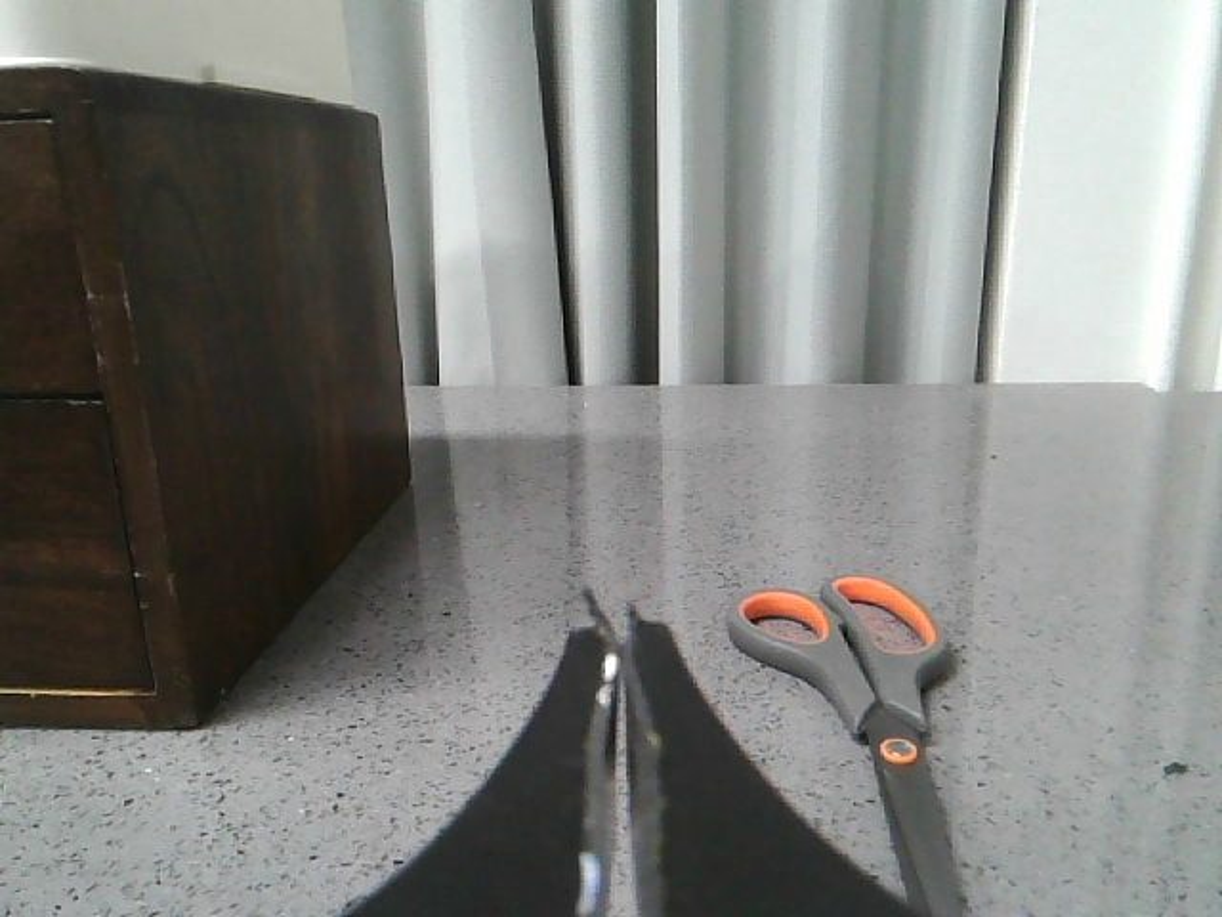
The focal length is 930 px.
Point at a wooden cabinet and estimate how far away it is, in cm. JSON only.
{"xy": [231, 383], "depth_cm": 33.1}
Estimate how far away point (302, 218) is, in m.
0.390
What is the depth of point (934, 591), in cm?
39.9
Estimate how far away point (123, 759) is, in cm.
29.8
